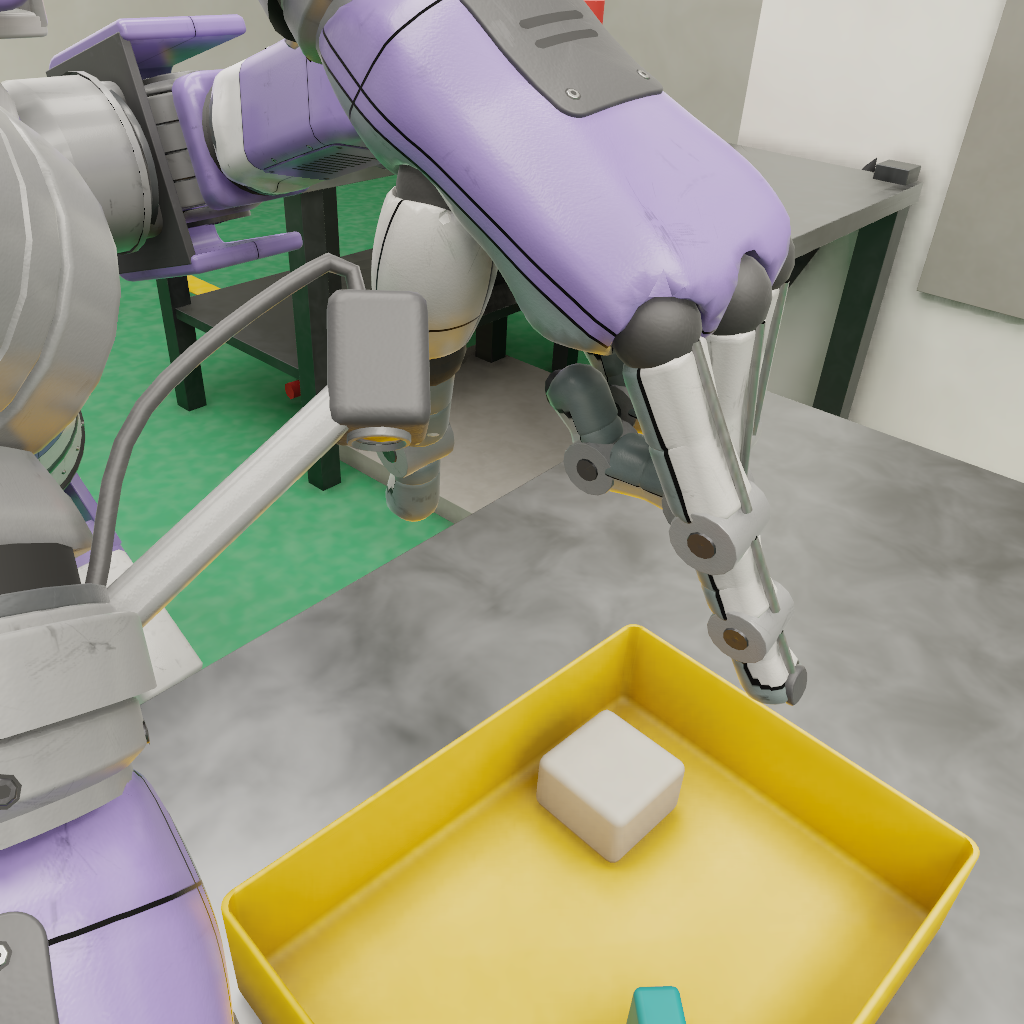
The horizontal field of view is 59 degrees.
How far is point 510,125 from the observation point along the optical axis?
6.62 inches

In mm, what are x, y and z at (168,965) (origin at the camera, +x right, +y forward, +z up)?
(-43, 112, -57)

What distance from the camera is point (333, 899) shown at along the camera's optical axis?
0.408 meters

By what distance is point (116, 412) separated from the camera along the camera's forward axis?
100.73 inches

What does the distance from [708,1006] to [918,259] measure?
191.8 cm

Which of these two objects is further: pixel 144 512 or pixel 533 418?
pixel 533 418

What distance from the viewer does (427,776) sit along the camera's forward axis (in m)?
0.419

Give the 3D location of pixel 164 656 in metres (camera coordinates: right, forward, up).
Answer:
(-0.363, 0.936, -0.151)

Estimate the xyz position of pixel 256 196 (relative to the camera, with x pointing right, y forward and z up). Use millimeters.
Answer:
(-186, 654, 230)

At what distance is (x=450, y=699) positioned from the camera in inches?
20.91

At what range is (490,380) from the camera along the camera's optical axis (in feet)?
8.929

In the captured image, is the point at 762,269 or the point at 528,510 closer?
the point at 762,269

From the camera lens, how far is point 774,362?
2275 millimetres

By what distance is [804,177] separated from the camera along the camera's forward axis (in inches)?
72.68

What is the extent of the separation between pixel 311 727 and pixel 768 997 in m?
0.269

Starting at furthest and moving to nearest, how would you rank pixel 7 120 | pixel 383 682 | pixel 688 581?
pixel 688 581
pixel 383 682
pixel 7 120

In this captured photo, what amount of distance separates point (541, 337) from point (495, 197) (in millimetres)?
3059

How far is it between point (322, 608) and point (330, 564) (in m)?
1.456

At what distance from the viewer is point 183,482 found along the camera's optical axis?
7.453 ft

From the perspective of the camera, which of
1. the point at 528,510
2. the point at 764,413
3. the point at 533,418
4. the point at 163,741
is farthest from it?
the point at 533,418

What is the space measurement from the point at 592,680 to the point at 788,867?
0.443ft

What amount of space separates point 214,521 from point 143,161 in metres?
0.560

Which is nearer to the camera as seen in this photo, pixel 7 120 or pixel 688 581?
pixel 7 120
